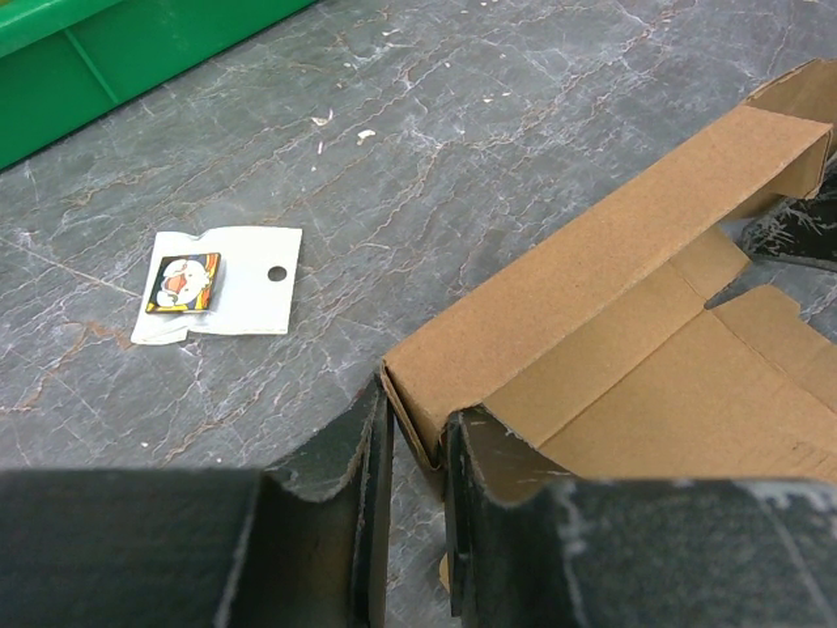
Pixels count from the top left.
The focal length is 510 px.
Input: If the small white card @ 256,271 were reflected across the gripper in the camera view, which side of the gripper would it end up on, right or left?
1: right 2: left
Output: 1
Input: To push the small white card @ 256,271 off the nearer of the photo's left and right edges, which side of it do I poke, left or right?
1: right 2: left
Output: 1
